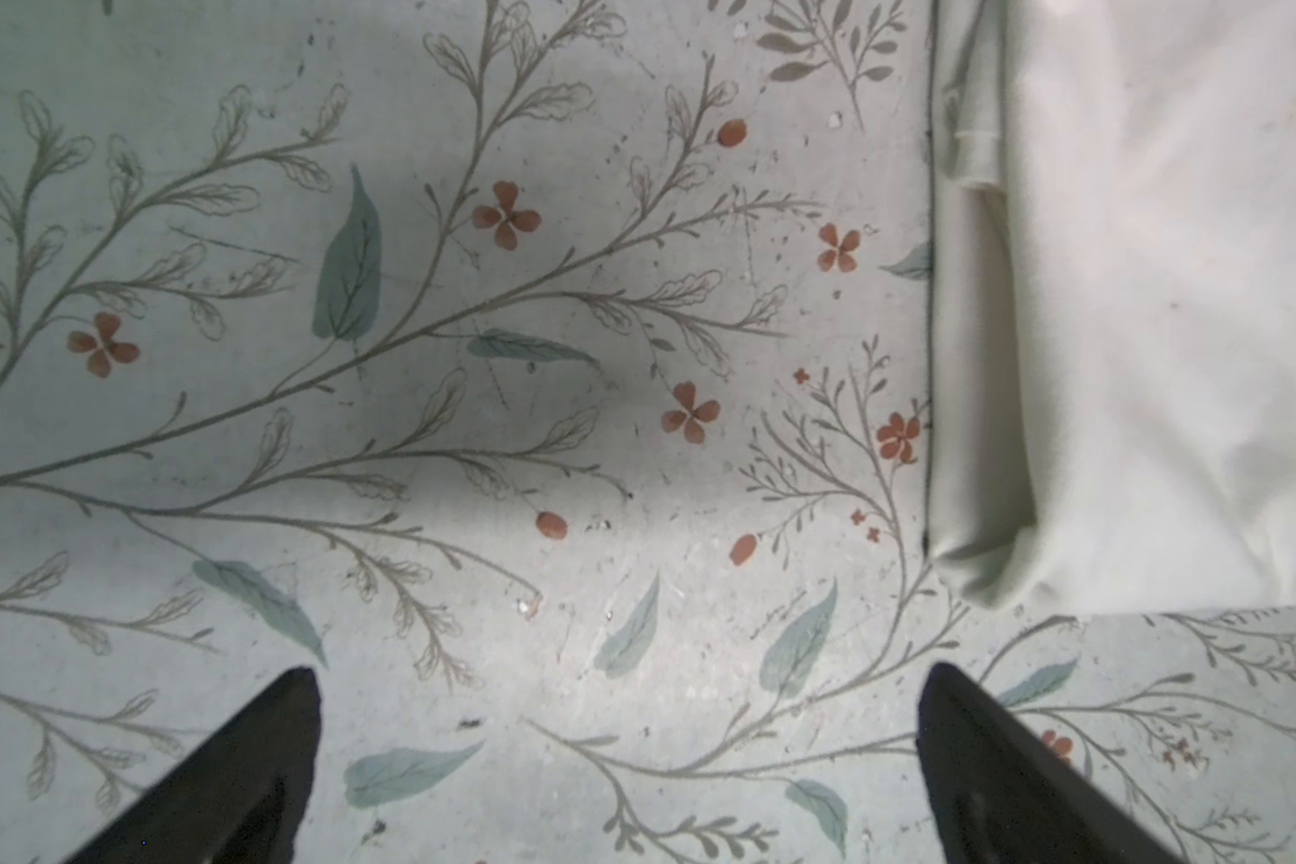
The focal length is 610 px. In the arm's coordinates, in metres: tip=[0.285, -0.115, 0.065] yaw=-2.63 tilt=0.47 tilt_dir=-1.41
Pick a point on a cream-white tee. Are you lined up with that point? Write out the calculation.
Cream-white tee: at (1201, 236)
Where the gripper would land: (571, 574)
Error right in the picture ≈ 0.171 m
Error up in the picture ≈ 0.080 m
Picture right, in the arm's axes = (cos(yaw), sin(yaw)) = (cos(-2.63), sin(-2.63)) = (-0.872, -0.490)
Picture up, in the arm's axes = (-sin(yaw), cos(yaw)) = (0.490, -0.872)
Move = error right × picture right + error up × picture up = 0.171 × (-0.872, -0.490) + 0.080 × (0.490, -0.872) = (-0.110, -0.154) m
New position = tip + move = (0.285, -0.115) + (-0.110, -0.154) = (0.175, -0.269) m
Distance to move = √((-0.110)² + (-0.154)²) = 0.189 m
Lined up (within 0.02 m)? 0.189 ≥ 0.02, so no
